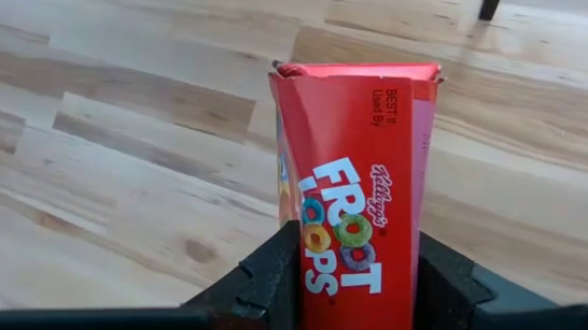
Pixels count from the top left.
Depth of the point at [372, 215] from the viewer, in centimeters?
7.1
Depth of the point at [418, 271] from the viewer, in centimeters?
7.6
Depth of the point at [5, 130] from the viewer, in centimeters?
43.4
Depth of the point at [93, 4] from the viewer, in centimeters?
42.1
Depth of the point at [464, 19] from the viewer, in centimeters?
29.3
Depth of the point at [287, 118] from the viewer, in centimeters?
7.6
